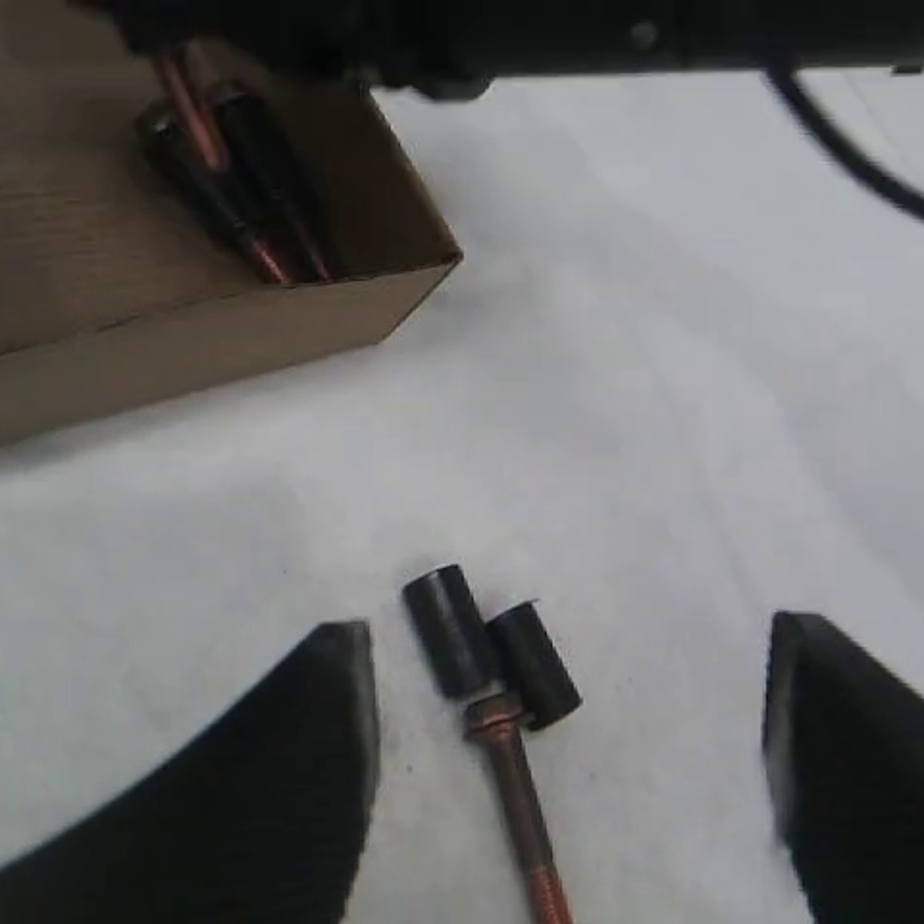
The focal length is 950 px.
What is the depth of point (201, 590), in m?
0.246
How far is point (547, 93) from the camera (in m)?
0.460
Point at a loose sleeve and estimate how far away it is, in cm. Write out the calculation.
Location: (536, 661)
Edges: (504, 611), (557, 720)
Size in pixels = √((557 − 504)² + (720 − 611)²) = 121 px
Real size ≈ 3.5 cm
Distance = focal length × real size ÷ size in pixels = 950 × 3.5 ÷ 121 = 27.5 cm
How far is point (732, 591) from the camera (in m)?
0.371
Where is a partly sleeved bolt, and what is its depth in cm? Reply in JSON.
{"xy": [516, 811], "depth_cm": 26.6}
